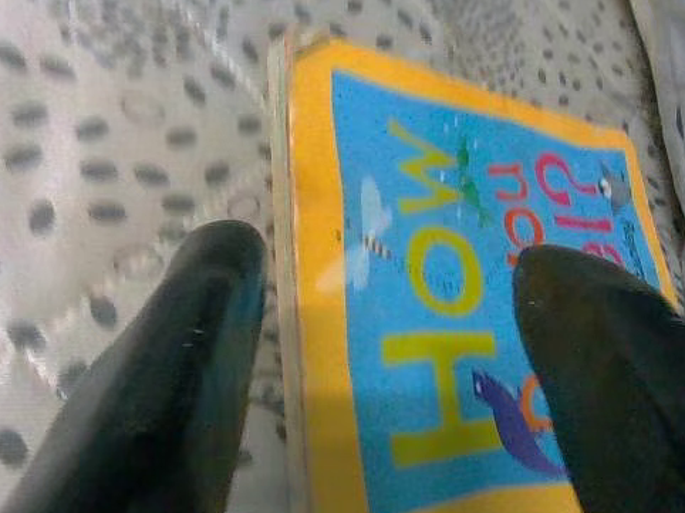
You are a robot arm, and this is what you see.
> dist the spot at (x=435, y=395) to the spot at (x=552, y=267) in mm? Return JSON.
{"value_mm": 85}
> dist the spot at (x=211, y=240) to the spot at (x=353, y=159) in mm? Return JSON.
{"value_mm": 91}
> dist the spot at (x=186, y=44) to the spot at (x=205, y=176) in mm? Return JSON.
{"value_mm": 44}
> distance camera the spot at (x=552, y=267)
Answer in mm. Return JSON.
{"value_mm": 92}
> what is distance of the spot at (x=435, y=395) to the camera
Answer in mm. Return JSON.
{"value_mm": 167}
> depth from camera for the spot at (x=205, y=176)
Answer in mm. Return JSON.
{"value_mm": 159}
